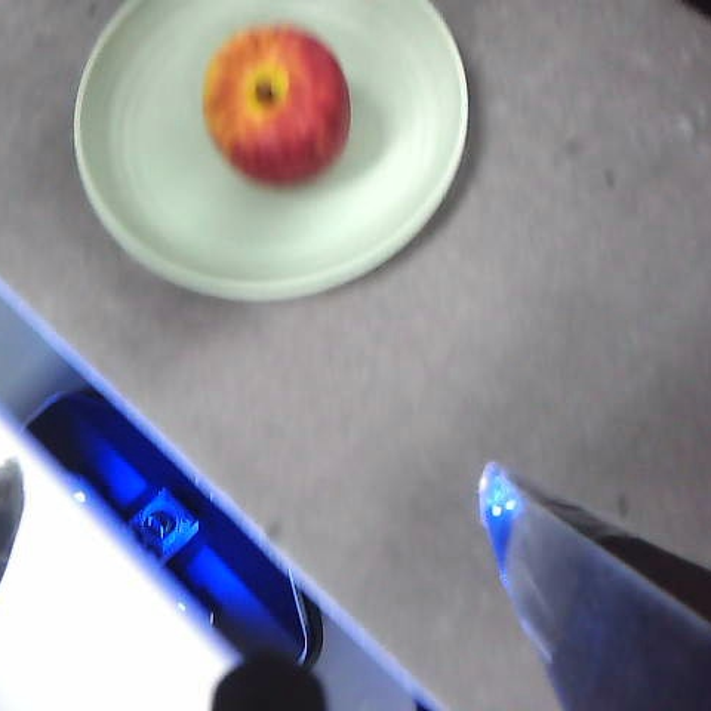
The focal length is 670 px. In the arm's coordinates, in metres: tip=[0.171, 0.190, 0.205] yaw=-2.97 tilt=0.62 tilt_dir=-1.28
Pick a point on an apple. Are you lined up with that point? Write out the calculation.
Apple: pixel (277, 102)
Where the gripper would land if it went straight down: (286, 503)
Offset right in the image ≈ -0.002 m
Offset up in the image ≈ 0.174 m
Image right, in the arm's axes = (cos(yaw), sin(yaw)) = (cos(-2.97), sin(-2.97)) = (-0.985, -0.171)
Image up, in the arm's axes = (-sin(yaw), cos(yaw)) = (0.171, -0.985)
Move = offset right · image right + offset up · image up = -0.002 · (-0.985, -0.171) + 0.174 · (0.171, -0.985) = (0.032, -0.171) m
New position = tip + move = (0.171, 0.190) + (0.032, -0.171) = (0.203, 0.019) m
Length of the move = √(0.032² + (-0.171)²) = 0.174 m
Lined up (within 0.02 m)? 0.174 ≥ 0.02, so no
